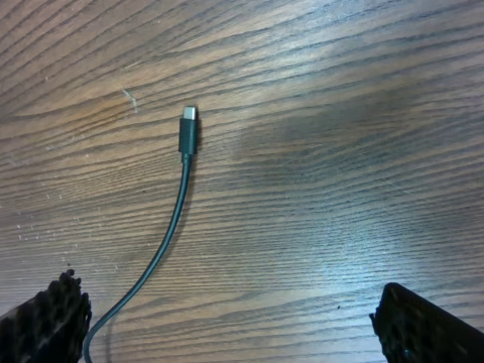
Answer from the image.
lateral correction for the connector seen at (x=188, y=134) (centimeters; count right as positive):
-2.9
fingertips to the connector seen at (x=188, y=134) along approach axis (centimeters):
11.0
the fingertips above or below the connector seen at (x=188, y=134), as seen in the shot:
below
